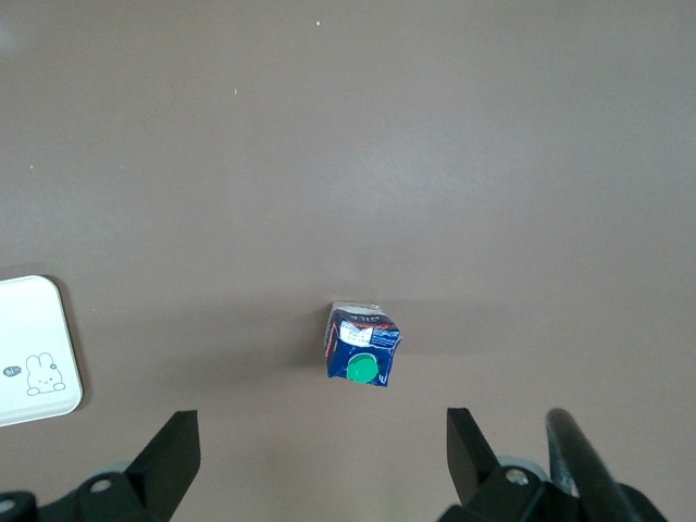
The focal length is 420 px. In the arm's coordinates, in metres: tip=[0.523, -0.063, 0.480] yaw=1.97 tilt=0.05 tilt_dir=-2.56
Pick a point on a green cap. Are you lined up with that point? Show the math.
Green cap: at (363, 369)
Spot straight below the gripper: (343, 279)
Offset right in the image: about 0.024 m
Offset up in the image: about -0.073 m
Image right, in the arm's axes = (cos(yaw), sin(yaw)) = (cos(1.97), sin(1.97)) = (-0.389, 0.921)
Image up, in the arm's axes = (-sin(yaw), cos(yaw)) = (-0.921, -0.389)
Move = offset right * image right + offset up * image up = 0.024 * (-0.389, 0.921) + (-0.073) * (-0.921, -0.389) = (0.058, 0.051) m
Target = tip + move = (0.523, -0.063) + (0.058, 0.051) = (0.581, -0.012) m
Distance to move = sqrt(0.058^2 + 0.051^2) = 0.077 m
Lined up (within 0.02 m)? 0.077 >= 0.02, so no
